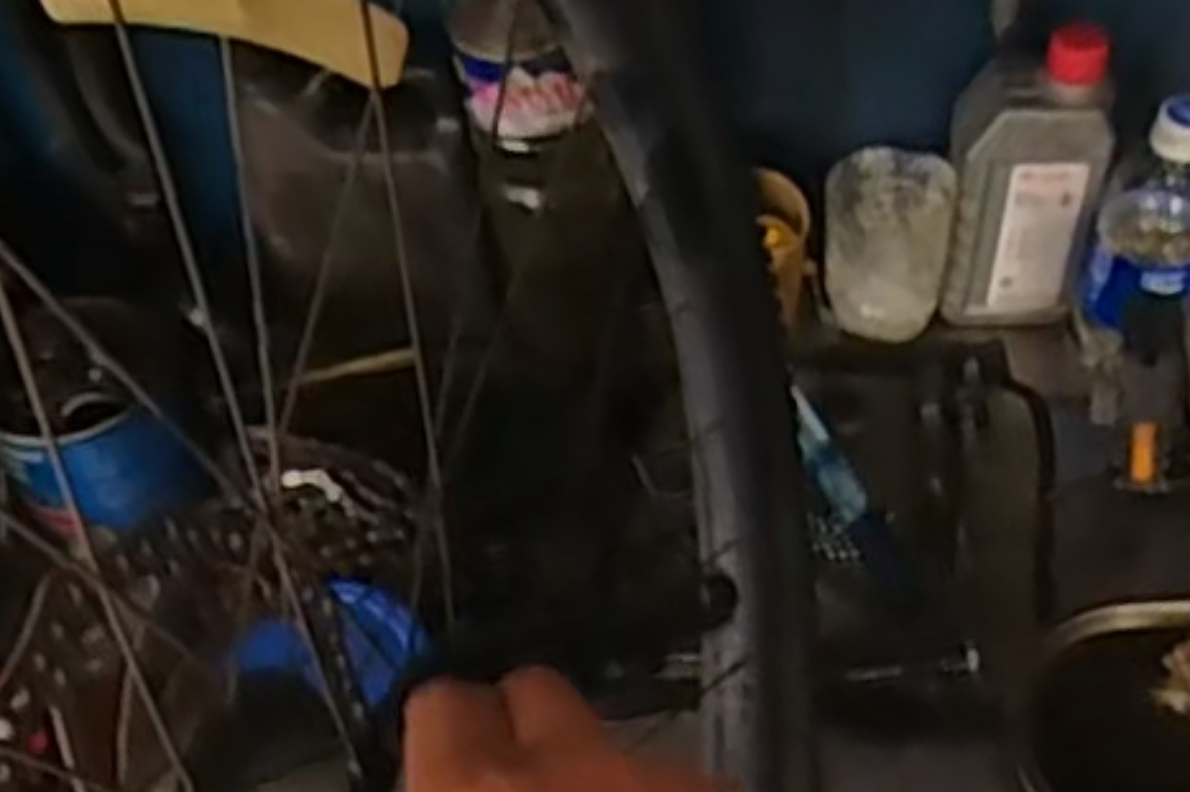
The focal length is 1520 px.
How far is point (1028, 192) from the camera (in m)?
0.83
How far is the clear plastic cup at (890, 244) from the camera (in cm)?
87.6
